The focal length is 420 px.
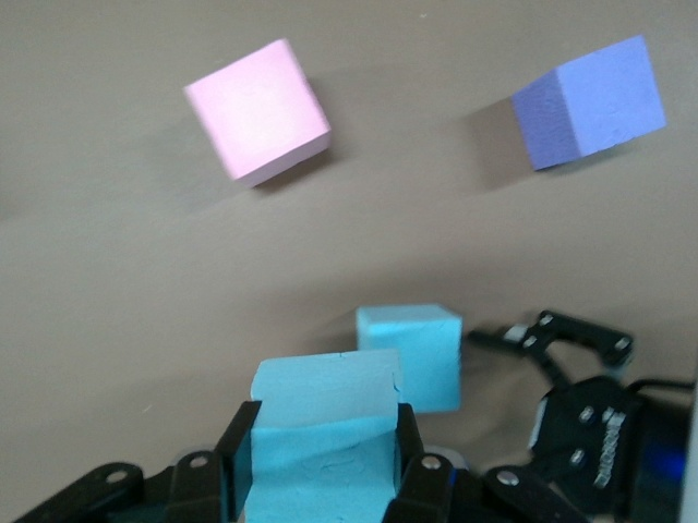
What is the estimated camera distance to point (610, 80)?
0.261 meters

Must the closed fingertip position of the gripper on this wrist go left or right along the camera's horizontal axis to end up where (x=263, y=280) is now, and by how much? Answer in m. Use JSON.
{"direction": "left", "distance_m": 0.055}

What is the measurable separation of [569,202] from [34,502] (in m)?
0.463

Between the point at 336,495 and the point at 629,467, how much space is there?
6.36 inches

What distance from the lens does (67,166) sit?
11.45 inches

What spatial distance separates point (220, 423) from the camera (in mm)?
318

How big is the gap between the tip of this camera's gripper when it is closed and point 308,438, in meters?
0.030

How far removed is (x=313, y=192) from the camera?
0.308 metres

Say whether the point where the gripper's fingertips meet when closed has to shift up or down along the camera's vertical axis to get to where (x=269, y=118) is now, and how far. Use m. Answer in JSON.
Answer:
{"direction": "up", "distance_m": 0.147}

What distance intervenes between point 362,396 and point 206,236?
0.200 metres

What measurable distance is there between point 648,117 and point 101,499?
33.4cm

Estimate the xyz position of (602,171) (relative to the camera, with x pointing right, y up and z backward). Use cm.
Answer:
(19.5, 7.4, -32.7)

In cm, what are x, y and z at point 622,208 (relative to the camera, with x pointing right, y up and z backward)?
(21.3, 4.6, -33.2)

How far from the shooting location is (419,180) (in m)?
0.315

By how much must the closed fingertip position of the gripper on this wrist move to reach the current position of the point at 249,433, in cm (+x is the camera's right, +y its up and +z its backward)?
(-2.3, 0.8, 2.7)

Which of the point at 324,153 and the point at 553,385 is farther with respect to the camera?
the point at 324,153

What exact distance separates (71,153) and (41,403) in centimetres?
18.2

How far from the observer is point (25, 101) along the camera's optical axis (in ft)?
0.934

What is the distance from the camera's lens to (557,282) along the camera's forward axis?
1.091 feet

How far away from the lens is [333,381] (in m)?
0.163

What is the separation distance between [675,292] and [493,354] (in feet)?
0.529

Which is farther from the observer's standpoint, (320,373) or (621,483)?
(621,483)

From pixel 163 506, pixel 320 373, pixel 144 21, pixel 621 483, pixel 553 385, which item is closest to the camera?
pixel 163 506

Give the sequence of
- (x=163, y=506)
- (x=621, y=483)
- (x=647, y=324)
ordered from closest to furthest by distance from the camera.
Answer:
(x=163, y=506) → (x=621, y=483) → (x=647, y=324)

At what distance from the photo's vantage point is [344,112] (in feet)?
0.999

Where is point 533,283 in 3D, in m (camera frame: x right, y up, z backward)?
(0.142, -0.014, -0.331)

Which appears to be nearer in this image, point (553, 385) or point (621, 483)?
point (621, 483)
